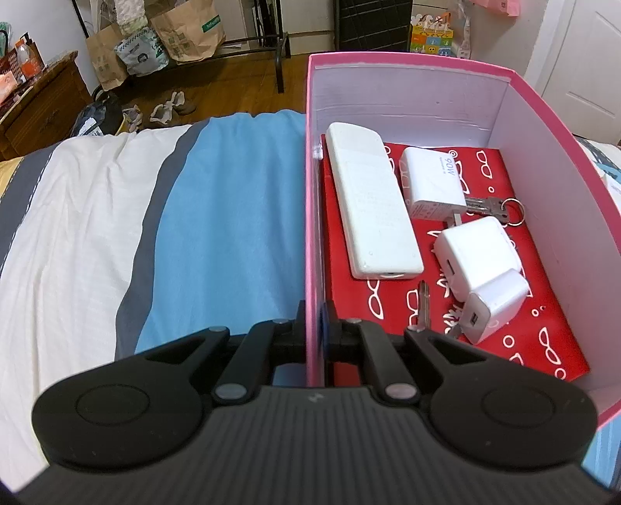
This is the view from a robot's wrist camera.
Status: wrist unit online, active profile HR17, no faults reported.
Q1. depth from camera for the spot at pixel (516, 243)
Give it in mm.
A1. about 226 millimetres

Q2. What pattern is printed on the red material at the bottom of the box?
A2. It has a pattern of white glasses shapes.

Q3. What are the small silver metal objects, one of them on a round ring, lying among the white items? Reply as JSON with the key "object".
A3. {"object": "keys"}

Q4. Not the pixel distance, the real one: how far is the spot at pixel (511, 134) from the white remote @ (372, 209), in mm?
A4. about 193 millimetres

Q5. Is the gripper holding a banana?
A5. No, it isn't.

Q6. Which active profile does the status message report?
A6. The active profile is HR17.

